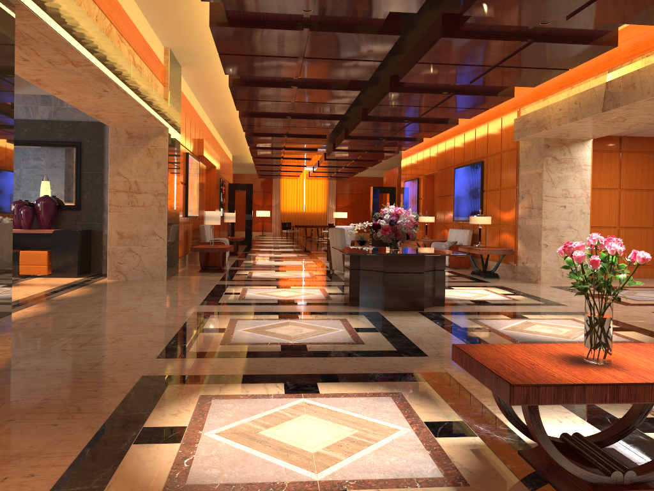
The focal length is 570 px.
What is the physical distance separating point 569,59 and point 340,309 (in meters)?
4.39

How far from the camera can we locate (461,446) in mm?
2952

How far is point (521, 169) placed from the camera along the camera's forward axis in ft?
37.7

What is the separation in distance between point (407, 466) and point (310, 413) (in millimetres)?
851

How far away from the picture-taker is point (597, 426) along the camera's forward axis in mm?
3281

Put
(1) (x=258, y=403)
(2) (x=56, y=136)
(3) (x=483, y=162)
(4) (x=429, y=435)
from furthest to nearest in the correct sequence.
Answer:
1. (3) (x=483, y=162)
2. (2) (x=56, y=136)
3. (1) (x=258, y=403)
4. (4) (x=429, y=435)

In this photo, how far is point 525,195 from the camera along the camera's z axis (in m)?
11.3

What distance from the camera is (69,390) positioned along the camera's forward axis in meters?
3.76

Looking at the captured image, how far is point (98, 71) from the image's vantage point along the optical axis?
6214 mm

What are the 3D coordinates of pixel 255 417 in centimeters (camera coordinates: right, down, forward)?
(-42, 114, 333)

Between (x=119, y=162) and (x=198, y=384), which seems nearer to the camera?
(x=198, y=384)

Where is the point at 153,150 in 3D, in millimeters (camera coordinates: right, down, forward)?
(-3115, -1297, 10166)

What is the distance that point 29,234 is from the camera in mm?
10637

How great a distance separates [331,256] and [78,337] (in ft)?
23.9

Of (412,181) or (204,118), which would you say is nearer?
(204,118)

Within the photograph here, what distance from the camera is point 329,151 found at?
1897 cm

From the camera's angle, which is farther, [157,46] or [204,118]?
[204,118]

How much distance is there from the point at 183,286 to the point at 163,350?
14.7ft

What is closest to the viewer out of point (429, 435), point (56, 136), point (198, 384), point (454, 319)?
point (429, 435)

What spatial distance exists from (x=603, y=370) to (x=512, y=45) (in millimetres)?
5240

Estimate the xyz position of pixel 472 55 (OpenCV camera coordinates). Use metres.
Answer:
(1.87, -2.14, 7.25)

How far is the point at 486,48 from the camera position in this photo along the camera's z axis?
6943 millimetres

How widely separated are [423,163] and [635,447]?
1611cm
